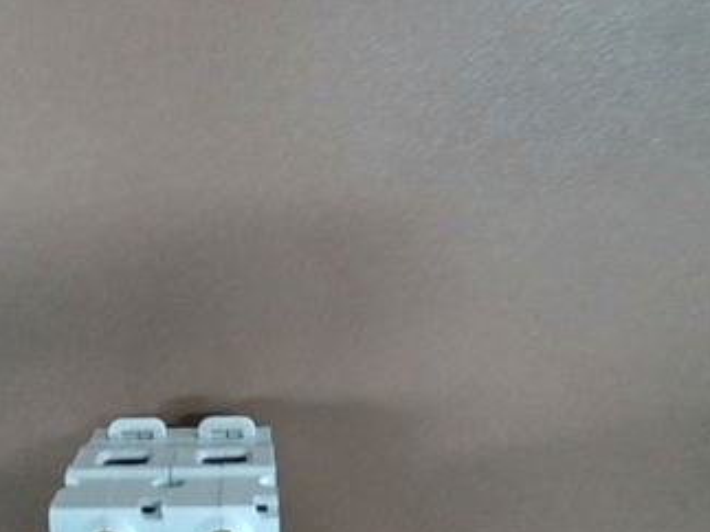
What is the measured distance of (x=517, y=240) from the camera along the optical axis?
173 millimetres

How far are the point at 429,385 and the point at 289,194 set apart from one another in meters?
0.048

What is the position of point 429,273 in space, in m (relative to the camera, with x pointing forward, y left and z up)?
(0.172, -0.014, -0.002)

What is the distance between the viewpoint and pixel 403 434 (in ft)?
0.575

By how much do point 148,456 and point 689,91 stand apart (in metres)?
0.122

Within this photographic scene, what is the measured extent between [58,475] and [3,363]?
26mm

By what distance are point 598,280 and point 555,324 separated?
0.039 feet

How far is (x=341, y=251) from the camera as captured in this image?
17.1 centimetres

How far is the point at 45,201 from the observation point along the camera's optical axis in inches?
6.49

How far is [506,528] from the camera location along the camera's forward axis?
17.9 cm

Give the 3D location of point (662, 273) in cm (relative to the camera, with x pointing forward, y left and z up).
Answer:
(17.6, -5.9, -0.2)

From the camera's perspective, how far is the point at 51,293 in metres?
0.167

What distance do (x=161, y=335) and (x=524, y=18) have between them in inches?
3.65

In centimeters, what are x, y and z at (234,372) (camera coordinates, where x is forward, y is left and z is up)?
(17.1, 2.5, -2.2)

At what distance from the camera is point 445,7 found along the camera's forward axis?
168 millimetres

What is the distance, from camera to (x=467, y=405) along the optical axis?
0.576 ft

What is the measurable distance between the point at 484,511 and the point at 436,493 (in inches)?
0.42

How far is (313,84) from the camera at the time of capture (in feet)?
0.548
